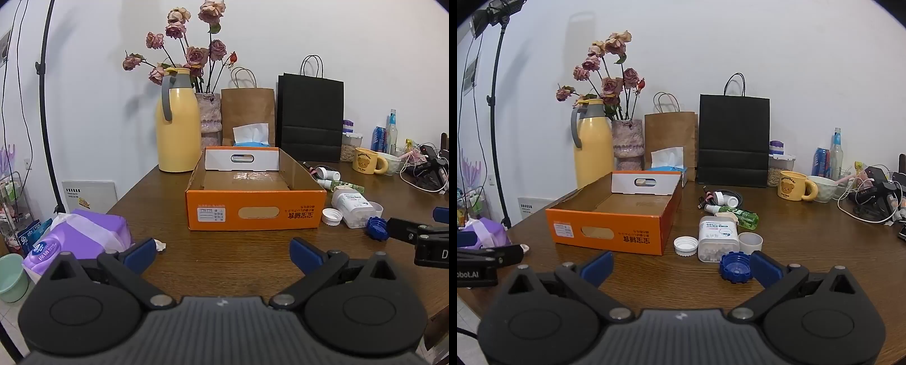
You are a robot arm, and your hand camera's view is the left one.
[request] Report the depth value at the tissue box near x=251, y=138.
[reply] 0.743 metres
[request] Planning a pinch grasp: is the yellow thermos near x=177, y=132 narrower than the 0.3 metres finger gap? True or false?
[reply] true
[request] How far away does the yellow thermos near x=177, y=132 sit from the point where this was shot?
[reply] 0.574 metres
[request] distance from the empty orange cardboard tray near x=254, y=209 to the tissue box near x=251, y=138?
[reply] 0.476 metres
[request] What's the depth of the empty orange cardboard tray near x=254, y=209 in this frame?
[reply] 0.320 metres
